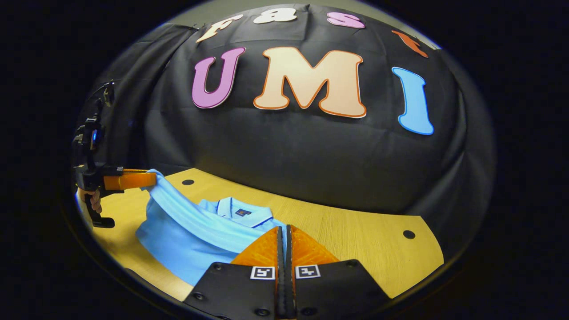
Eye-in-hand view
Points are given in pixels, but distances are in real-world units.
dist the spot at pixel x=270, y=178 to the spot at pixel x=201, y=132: 36.9cm.
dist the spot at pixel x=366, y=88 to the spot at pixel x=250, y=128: 43.3cm.
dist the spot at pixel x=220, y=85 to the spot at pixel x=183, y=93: 24.5cm.
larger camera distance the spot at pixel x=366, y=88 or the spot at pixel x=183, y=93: The spot at pixel x=183, y=93.
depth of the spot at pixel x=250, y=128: 46.7cm.
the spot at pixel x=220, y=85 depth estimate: 42.9cm.
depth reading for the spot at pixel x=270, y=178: 50.8cm.
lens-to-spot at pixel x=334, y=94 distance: 38.1cm.
